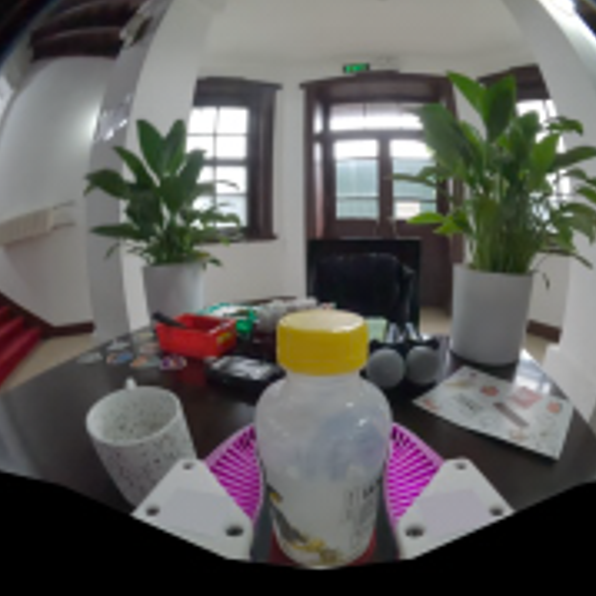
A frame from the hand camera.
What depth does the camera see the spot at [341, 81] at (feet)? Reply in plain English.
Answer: Somewhere near 8.9 ft.
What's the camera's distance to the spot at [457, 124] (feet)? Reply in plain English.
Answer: Depth: 1.4 ft.
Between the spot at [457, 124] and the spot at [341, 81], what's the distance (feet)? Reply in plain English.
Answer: About 10.5 ft.
